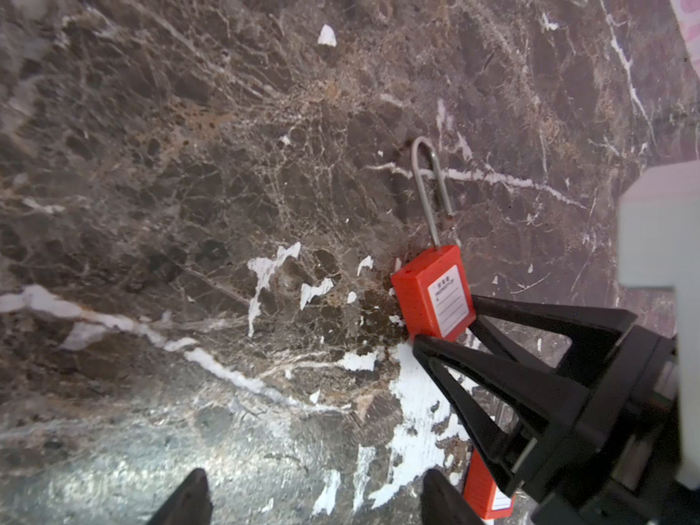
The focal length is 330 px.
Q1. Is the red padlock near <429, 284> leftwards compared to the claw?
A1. nope

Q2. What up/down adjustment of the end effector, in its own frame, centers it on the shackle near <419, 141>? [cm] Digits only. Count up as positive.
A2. 7.7

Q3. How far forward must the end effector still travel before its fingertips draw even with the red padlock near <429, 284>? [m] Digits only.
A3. 0.099

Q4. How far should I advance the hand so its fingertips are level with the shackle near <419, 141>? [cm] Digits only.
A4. 14.5

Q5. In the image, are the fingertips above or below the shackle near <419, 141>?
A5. below

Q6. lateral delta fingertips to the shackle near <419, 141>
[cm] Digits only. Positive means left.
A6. -6.4

